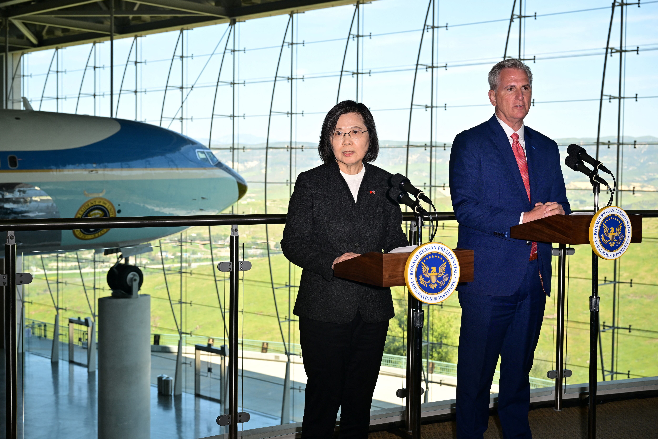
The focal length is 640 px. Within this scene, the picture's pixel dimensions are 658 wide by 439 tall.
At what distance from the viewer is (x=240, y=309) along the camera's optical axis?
2.44m

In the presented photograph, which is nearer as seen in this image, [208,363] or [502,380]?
[502,380]

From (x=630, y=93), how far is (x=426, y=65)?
3915mm

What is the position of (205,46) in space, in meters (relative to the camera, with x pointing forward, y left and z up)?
(15.95, 3.06, 4.30)

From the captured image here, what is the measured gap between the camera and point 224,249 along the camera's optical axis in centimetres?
232

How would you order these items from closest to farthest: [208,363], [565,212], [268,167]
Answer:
[565,212]
[208,363]
[268,167]

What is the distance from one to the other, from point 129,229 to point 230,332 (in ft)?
23.8

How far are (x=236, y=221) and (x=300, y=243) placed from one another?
55 centimetres

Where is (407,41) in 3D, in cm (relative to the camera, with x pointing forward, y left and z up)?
(1394, -171, 387)

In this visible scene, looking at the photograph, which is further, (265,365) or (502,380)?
(265,365)

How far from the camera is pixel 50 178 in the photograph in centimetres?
799

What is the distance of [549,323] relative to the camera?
10.3ft

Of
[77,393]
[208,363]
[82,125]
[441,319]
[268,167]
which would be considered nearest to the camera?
[208,363]

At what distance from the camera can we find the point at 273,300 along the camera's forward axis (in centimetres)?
1669

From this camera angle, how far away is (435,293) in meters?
1.49

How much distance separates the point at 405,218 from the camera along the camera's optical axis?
246 centimetres

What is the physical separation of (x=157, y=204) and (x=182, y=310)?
4.04 m

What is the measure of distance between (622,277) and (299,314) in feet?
71.7

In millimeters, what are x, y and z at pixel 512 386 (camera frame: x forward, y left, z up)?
(1996, -572, -520)

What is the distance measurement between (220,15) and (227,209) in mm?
4391

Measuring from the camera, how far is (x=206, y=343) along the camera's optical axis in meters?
3.39

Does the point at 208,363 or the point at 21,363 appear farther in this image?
the point at 208,363

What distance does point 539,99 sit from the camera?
42.7 ft
